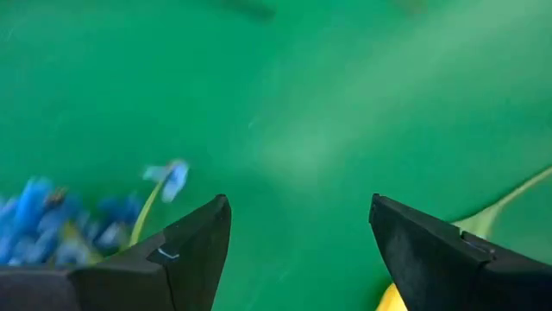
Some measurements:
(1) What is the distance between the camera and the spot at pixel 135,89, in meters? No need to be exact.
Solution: About 0.21 meters
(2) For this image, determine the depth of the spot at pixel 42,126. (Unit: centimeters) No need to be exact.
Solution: About 19 centimeters
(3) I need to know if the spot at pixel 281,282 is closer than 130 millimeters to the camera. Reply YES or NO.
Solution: NO
